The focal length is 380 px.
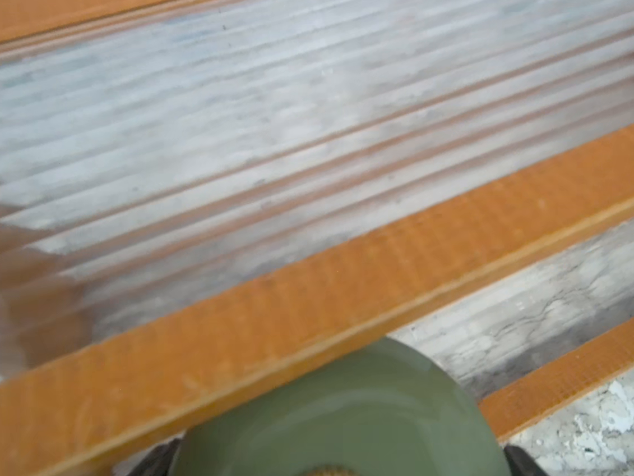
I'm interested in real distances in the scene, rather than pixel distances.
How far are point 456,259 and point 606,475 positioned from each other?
0.20 m

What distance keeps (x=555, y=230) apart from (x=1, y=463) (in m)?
0.12

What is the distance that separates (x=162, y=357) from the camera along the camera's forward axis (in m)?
0.07

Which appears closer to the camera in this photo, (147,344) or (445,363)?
(147,344)

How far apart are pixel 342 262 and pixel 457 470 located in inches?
1.69

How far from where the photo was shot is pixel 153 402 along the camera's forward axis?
0.07 meters

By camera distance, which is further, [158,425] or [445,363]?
[445,363]

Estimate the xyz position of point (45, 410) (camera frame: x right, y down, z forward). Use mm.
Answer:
(-48, 29, 69)

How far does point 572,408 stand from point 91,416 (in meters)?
0.24

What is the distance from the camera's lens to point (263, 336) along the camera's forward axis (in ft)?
0.24

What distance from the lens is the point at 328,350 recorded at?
0.07 metres

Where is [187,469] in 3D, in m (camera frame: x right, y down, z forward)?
(-0.025, 0.042, 0.074)

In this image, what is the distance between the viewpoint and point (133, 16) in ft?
0.43

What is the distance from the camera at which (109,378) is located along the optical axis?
0.07 m

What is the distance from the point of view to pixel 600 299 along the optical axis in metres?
0.23

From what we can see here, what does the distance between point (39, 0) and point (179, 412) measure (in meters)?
0.14

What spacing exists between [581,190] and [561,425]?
0.18 m

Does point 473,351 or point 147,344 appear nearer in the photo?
point 147,344

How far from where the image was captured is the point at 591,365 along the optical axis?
0.20 m

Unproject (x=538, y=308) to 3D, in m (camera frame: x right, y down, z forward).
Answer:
(0.141, 0.042, 0.234)

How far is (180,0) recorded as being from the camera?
13.3 cm
